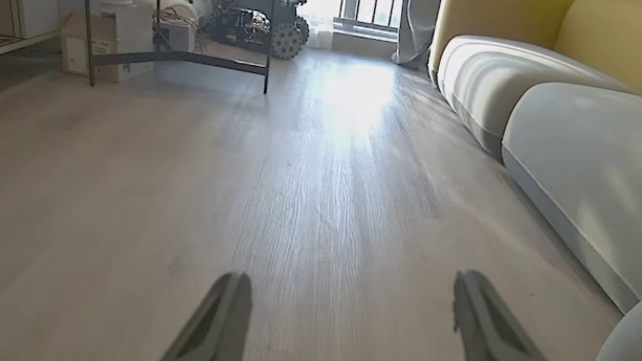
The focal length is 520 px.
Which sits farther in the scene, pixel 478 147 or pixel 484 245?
pixel 478 147

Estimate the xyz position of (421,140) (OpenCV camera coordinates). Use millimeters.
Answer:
(395, -156, 2029)

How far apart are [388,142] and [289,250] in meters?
0.92

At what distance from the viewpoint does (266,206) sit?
1.32 metres

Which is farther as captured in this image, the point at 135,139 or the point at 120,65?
the point at 120,65

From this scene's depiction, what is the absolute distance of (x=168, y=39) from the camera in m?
2.67

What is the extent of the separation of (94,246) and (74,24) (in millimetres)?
1355

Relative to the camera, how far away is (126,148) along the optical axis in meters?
1.56

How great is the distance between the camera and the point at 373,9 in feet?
12.38

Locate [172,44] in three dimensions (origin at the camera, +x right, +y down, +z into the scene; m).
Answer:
(-0.733, -0.668, 2.680)

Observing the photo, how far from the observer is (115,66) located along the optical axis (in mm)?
2170

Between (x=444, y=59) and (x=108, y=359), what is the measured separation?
2399mm

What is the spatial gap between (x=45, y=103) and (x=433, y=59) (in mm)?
1980

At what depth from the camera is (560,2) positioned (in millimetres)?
2645

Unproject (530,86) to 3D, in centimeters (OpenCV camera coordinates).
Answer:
(73.1, -33.1, 178.0)

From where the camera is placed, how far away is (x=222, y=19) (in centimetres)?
331.4

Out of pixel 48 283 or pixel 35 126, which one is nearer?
pixel 48 283

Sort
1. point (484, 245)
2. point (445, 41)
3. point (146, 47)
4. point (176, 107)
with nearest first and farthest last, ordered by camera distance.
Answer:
point (484, 245)
point (176, 107)
point (146, 47)
point (445, 41)

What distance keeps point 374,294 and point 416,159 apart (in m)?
0.87

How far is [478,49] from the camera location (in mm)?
2294

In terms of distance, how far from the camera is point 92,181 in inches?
52.47

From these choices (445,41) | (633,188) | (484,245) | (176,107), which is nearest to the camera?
(633,188)

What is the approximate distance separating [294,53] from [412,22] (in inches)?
32.09
